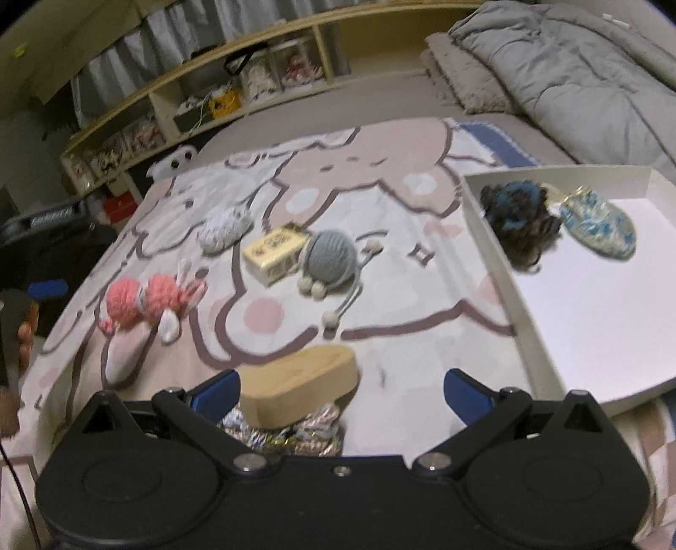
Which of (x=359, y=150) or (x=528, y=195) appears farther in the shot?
(x=359, y=150)

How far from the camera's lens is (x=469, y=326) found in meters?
0.23

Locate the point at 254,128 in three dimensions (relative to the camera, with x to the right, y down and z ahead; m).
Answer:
(-0.266, -0.481, 0.802)

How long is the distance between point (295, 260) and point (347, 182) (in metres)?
0.17

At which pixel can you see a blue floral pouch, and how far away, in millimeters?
(599, 224), 218 millimeters

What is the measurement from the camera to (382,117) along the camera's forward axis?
650 mm

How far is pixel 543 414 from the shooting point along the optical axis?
7.3cm

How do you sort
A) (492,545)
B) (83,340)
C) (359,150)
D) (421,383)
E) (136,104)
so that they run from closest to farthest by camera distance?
(492,545), (421,383), (83,340), (359,150), (136,104)

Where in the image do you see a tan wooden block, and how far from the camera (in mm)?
[300,380], 182 mm

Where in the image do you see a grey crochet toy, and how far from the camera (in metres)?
(330,258), 0.273 metres

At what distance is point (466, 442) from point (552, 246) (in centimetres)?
27.2

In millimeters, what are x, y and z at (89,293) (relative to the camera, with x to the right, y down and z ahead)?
(-401, 0, 374)

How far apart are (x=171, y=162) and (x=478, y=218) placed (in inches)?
43.42

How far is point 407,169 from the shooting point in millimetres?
416

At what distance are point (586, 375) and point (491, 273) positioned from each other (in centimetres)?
12.3

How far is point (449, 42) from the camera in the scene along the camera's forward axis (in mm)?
632

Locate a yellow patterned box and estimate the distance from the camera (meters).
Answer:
(275,250), 0.310 meters

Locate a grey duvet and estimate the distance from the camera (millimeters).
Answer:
[570,76], 384 millimeters

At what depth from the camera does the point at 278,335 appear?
0.26 m

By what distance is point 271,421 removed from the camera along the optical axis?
168mm

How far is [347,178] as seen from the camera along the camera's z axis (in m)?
0.43

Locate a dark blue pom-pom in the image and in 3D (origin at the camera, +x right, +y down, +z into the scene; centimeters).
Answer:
(519, 211), at (14.3, -6.8, 22.3)
